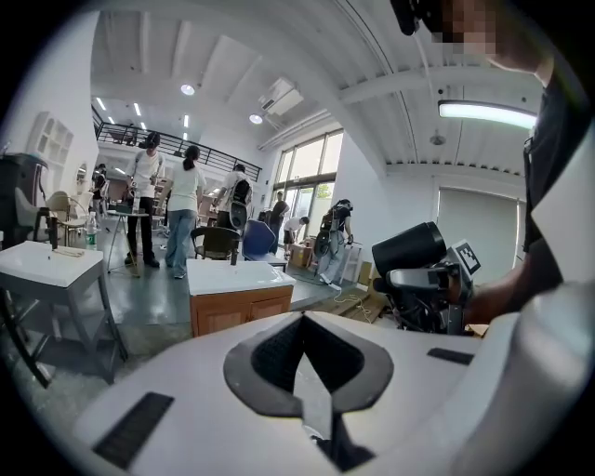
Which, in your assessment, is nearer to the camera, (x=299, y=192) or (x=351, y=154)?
(x=351, y=154)

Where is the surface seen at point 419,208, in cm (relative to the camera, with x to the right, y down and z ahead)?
(218.3, -57.1, 206.5)

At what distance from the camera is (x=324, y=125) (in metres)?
3.751

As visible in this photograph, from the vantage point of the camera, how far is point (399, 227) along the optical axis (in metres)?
2.320

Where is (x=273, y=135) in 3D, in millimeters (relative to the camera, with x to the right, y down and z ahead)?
(-1194, -4867, 5572)

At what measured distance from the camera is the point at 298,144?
500.0cm

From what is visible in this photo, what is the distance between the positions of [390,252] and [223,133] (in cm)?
713.9

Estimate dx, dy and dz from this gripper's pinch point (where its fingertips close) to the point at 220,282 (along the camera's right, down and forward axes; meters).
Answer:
(-0.402, 0.158, 0.525)

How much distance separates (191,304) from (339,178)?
3.701 metres

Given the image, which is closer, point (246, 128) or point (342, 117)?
point (342, 117)

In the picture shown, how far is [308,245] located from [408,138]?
114.19 inches

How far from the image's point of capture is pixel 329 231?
220.7 centimetres

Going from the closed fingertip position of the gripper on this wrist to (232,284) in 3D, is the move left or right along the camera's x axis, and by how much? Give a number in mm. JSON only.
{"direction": "left", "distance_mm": 342}

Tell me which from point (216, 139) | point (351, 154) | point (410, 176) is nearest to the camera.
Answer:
point (410, 176)

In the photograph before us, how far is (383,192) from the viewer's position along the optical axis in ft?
8.422

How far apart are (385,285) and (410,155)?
300.4 cm

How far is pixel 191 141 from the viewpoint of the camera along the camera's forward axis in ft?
13.556

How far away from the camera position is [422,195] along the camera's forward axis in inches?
79.73

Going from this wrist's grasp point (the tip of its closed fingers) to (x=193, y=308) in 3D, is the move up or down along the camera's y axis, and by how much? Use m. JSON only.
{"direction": "down", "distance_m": 0.245}

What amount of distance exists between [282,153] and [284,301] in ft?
20.871

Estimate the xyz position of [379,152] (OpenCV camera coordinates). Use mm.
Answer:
(1445, -1591, 2087)

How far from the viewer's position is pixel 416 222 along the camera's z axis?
211.0cm

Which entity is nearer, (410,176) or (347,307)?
(347,307)

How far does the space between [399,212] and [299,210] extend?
10.094ft

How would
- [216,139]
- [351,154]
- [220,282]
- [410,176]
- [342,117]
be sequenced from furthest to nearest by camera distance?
[216,139] → [351,154] → [410,176] → [342,117] → [220,282]

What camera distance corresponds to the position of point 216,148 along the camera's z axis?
15.599ft

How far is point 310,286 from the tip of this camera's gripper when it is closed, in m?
2.122
